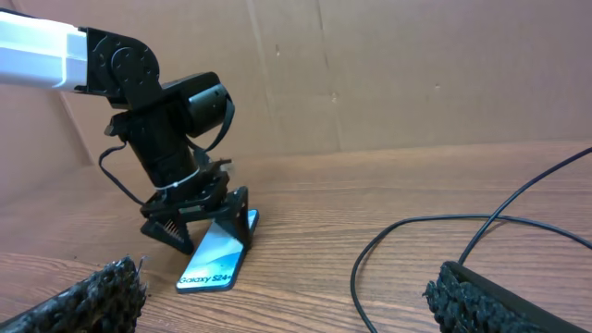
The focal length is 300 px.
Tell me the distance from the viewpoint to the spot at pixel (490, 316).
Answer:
7.0 centimeters
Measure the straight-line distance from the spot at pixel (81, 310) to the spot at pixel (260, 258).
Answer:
33.8 centimeters
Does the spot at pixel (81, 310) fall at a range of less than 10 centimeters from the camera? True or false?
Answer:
true
